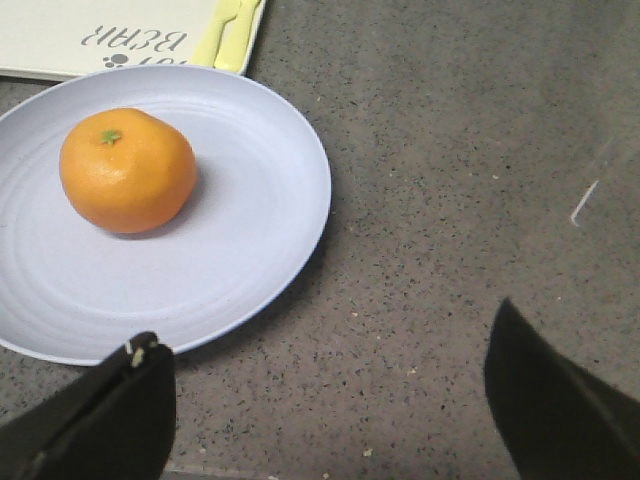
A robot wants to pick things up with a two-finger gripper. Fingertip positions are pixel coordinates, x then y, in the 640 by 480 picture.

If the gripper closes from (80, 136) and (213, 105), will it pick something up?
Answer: No

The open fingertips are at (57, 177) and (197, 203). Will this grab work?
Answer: Yes

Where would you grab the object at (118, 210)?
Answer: [[57, 205], [205, 156]]

